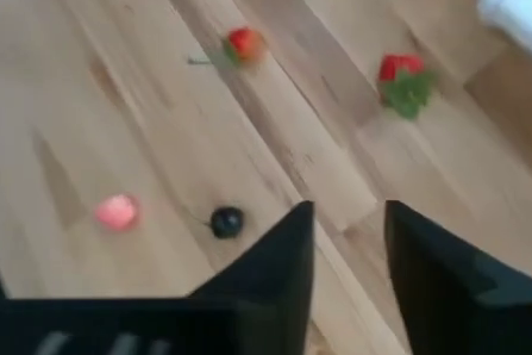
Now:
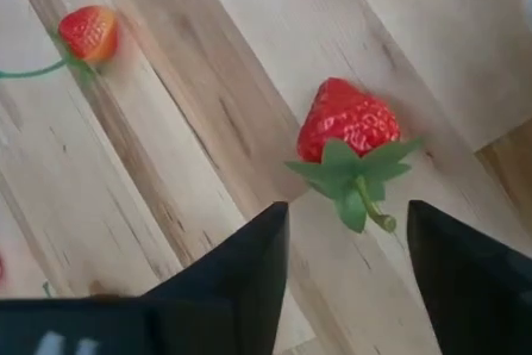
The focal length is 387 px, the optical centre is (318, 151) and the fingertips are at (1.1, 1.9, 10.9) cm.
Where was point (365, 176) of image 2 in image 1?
[413, 91]
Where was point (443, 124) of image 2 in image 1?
[444, 73]
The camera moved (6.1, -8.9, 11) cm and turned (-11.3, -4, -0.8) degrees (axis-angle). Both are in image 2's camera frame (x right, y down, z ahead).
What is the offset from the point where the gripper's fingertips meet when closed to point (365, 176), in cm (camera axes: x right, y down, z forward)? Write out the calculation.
Same point in image 1: (413, 91)
Lens distortion: small
Without the rotation = (413, 91) rotated by (11.3, 4, 0.8) degrees = (450, 9)
Shift in y = 9 − 176 = -167 px
Pixels from centre = 9 − 151 = -142 px
Depth = (focal length × move down − pixels from centre × move ahead) / shift = (387 × (-8.9) − (-142) × 11) / (-167) = (-3444.3 − (-1562)) / (-167) = -1882.3 / (-167) = 11.3 cm
Right of the camera = (x − centre x) × depth / focal length = (365 − 318) × 11.3 / 387 = 1.4 cm
Down from the camera = (y − centre y) × depth / focal length = (176 − 151) × 11.3 / 387 = 0.7 cm
Offset = (right, down, depth) − fingertips = (1.4, 0.7, 11.3) − (1.1, 1.9, 10.9) = (0.3, -1.2, 0.4) cm
Between the fingers? maybe
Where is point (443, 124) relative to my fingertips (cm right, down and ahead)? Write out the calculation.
Same point in image 1: (444, 73)
Lens distortion: small
Without the rotation = (444, 73) rotated by (11.3, 4, 0.8) degrees = (486, -12)
Shift in y = -12 − 124 = -136 px
Pixels from centre = -12 − 151 = -163 px
Depth = (focal length × move down − pixels from centre × move ahead) / shift = (387 × (-8.9) − (-163) × 11) / (-136) = (-3444.3 − (-1793)) / (-136) = -1651.3 / (-136) = 12.1 cm
Right of the camera = (x − centre x) × depth / focal length = (443 − 318) × 12.1 / 387 = 3.9 cm
Down from the camera = (y − centre y) × depth / focal length = (124 − 151) × 12.1 / 387 = -0.8 cm
Offset = (right, down, depth) − fingertips = (3.9, -0.8, 12.1) − (1.1, 1.9, 10.9) = (2.8, -2.7, 1.2) cm
Between the fingers? no
